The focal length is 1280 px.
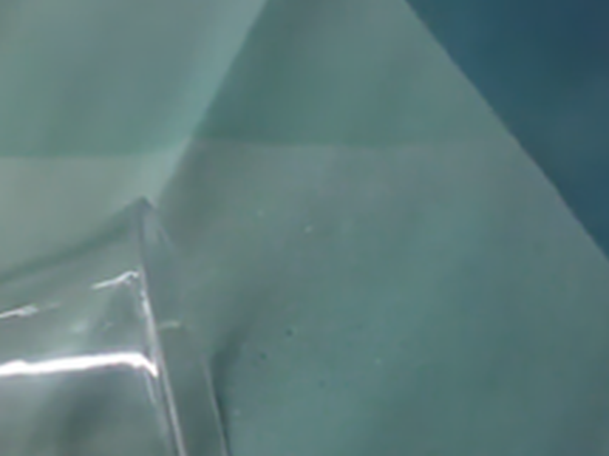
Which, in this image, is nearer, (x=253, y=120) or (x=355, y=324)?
(x=355, y=324)

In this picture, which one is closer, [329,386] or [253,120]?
[329,386]

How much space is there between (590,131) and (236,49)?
98mm

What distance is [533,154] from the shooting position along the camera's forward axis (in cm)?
35.7

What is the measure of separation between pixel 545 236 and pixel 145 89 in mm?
117

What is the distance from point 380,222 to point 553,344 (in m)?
0.054

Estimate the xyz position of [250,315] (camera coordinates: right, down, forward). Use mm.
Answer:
(-14, 23, 340)

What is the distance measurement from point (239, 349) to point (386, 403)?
4.0 centimetres

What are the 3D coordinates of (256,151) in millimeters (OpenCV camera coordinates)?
(-13, -21, 359)

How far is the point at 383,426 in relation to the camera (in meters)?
0.328

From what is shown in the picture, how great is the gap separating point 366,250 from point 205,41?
0.080 m

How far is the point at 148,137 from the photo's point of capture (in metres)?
0.362

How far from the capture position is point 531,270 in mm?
344

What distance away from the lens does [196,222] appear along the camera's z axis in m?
0.351

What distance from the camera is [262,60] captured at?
37.1 centimetres

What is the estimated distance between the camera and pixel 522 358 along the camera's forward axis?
1.098ft

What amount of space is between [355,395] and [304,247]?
0.043 m

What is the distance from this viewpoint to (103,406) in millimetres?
329

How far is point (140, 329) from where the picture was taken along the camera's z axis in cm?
33.5

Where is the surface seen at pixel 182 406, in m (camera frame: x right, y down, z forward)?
(-0.031, 0.046, 0.329)

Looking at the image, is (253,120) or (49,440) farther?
(253,120)
